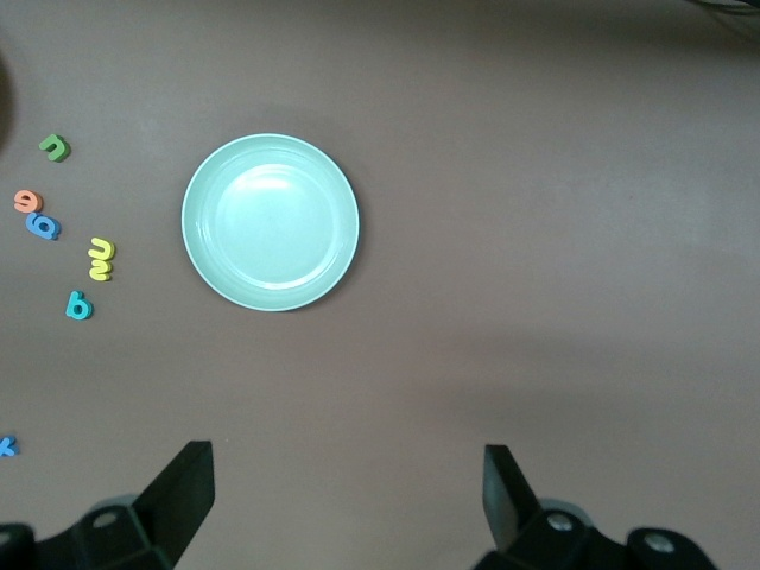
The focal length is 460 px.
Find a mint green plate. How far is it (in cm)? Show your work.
Position in the image: (271, 221)
Edges: (206, 158), (334, 286)
Apparent span = √((334 - 206)² + (286 - 158)²) = 181 px
True span ≈ 20.0 cm
Depth = focal length × true span / apparent span = 460 × 20.0 / 181 = 50.8 cm
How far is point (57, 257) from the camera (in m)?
0.540
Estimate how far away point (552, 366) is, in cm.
57.7
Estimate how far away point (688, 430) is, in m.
0.595
